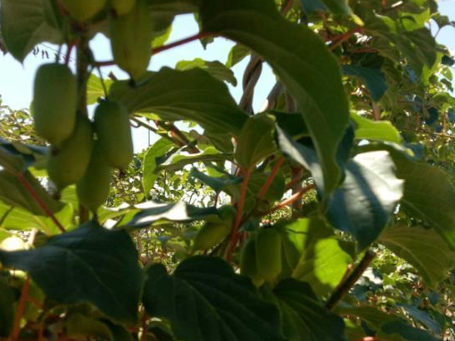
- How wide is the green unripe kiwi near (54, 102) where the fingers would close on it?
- 2.1 cm
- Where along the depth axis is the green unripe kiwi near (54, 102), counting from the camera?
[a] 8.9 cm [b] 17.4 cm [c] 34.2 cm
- c
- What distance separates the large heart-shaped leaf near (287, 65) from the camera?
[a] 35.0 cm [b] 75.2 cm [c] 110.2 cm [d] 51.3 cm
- a
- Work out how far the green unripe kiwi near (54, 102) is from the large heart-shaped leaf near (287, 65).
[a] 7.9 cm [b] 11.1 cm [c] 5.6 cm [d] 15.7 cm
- b
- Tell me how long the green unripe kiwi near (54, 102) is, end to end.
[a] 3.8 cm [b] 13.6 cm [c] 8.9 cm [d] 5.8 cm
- a
